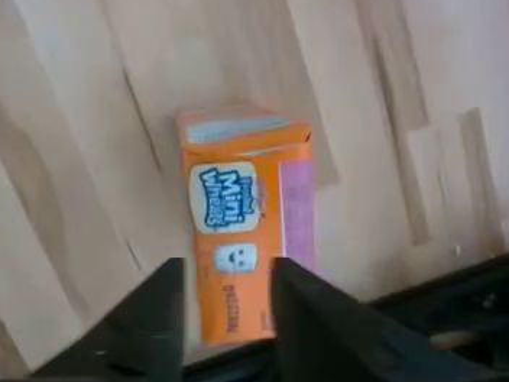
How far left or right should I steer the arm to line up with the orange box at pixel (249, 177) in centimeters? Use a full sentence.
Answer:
To line the gripper up with the orange box at pixel (249, 177), it needs to move 0.8 cm right.
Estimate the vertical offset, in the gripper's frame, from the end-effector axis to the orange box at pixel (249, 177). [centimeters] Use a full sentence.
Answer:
In the end effector frame, the vertical misalignment between the approach axis and the orange box at pixel (249, 177) is 1.1 cm up.
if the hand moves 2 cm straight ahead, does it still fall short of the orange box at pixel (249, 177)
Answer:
yes
